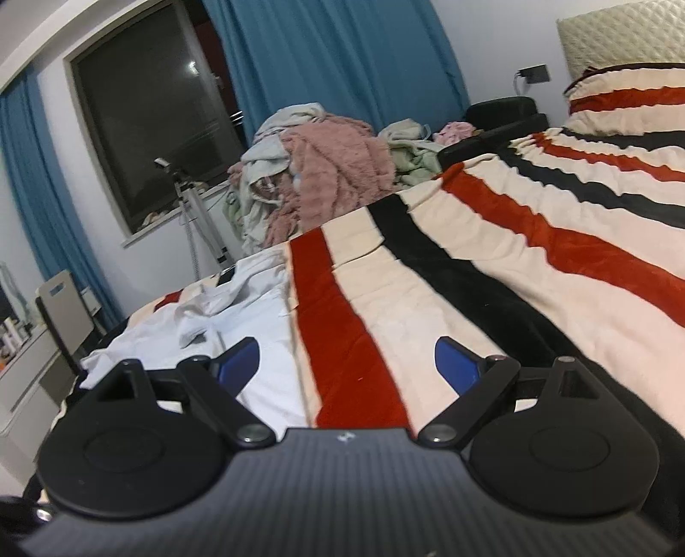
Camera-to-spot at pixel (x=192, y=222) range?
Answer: approximately 1.58m
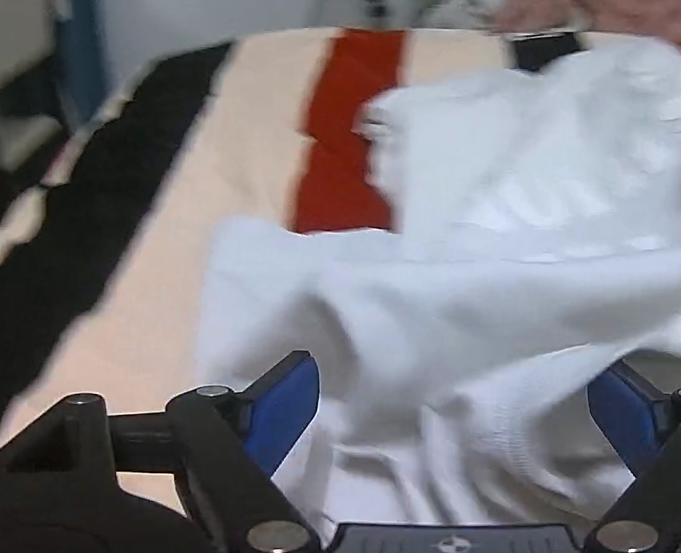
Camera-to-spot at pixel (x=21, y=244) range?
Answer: approximately 0.35m
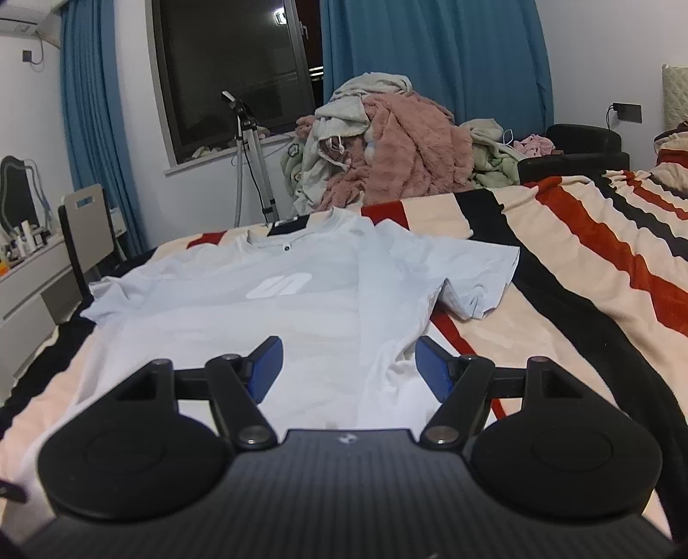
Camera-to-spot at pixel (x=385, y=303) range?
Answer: approximately 0.37m
